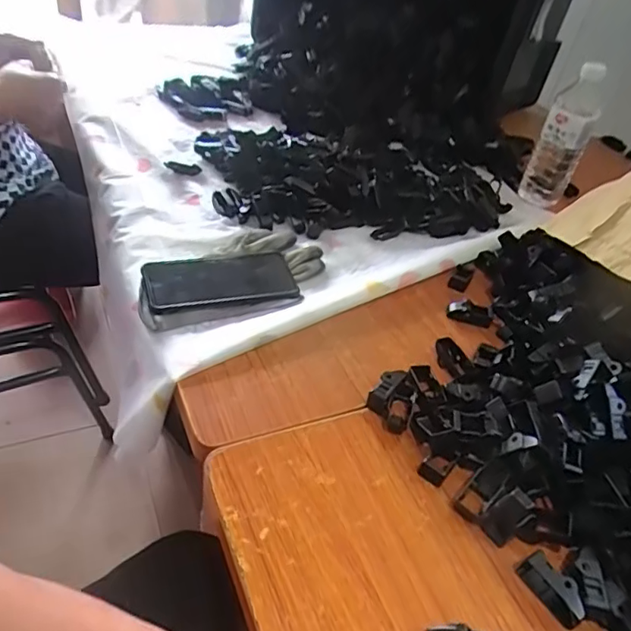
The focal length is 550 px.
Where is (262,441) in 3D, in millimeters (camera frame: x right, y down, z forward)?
(-45, 107, 466)

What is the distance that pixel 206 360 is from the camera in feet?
1.723

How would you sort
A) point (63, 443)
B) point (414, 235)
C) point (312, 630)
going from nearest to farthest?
point (312, 630) < point (414, 235) < point (63, 443)

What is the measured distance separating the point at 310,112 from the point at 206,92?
0.616 feet

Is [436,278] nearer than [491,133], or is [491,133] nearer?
[436,278]

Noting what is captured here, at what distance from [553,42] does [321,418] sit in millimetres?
1022

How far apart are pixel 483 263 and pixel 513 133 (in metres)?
0.489

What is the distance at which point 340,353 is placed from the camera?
56.4cm

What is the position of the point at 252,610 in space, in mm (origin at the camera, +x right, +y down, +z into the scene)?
(-42, 197, 367)

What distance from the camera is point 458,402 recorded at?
50.7 cm

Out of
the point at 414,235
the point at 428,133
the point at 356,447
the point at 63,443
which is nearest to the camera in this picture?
the point at 356,447

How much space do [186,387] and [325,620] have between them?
0.749ft

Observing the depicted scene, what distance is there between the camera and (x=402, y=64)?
3.114 ft

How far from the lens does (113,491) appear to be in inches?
43.95

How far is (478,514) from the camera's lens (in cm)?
44.3

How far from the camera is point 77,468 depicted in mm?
1108

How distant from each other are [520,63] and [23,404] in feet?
3.892

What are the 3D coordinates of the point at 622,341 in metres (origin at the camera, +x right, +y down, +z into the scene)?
(0.294, 0.025, 0.526)

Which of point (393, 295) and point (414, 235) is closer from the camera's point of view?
point (393, 295)

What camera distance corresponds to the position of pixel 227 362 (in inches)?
20.88

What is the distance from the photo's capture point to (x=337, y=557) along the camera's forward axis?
0.403 m

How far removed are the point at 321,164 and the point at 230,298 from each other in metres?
0.282

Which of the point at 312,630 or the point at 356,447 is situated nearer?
the point at 312,630
